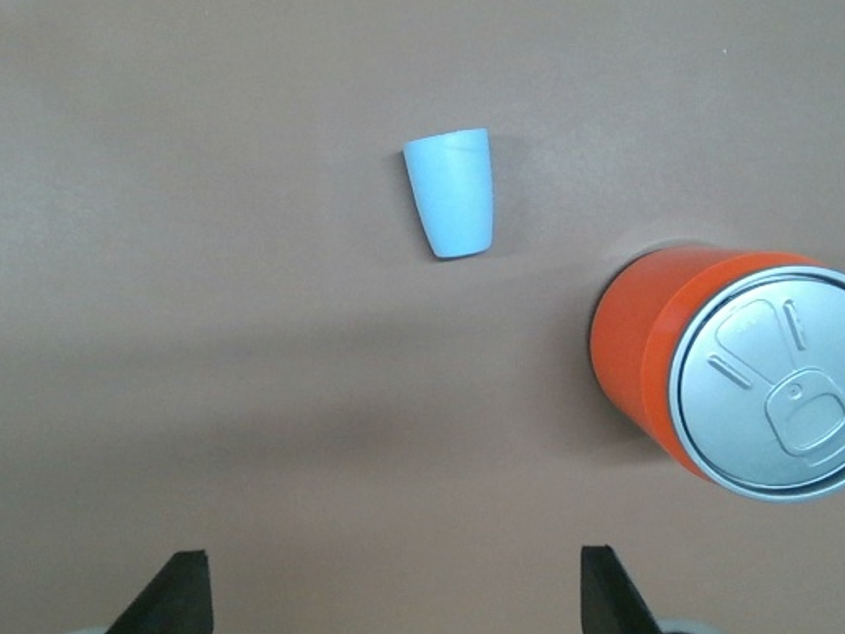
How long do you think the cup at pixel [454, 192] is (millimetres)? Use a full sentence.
At full length, the cup at pixel [454, 192] measures close to 105 millimetres.
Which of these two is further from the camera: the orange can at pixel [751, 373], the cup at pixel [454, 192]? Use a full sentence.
Comparing the cup at pixel [454, 192] and the orange can at pixel [751, 373], the more distant object is the cup.
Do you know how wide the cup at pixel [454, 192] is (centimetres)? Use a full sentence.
From the image, the width of the cup at pixel [454, 192] is estimated at 6.8 centimetres.
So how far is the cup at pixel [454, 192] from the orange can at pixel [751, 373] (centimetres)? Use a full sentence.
The distance from the cup at pixel [454, 192] to the orange can at pixel [751, 373] is 27.6 centimetres.
